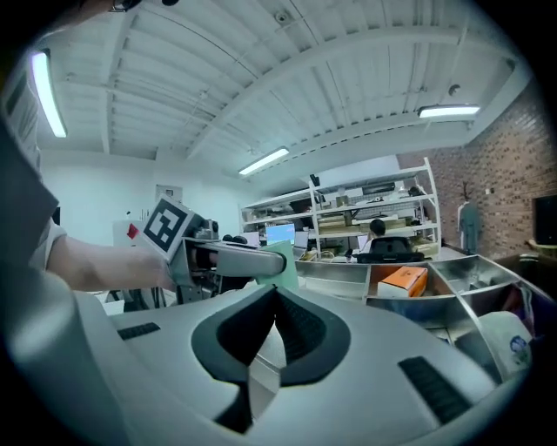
- How far back is the surface at (262, 206) relative to the surface at (336, 265), as seen by the camera? Round it.
- 3.1m.
- Estimate the camera's range to the surface at (267, 204). Round it.
- 3.3m.
- how far away is the surface at (390, 178) from the camera in this shot
Round it.
- 1.7m.
- Report the point-to-point distance between the surface at (262, 206) and the surface at (267, 204). Round it.
- 0.3m.
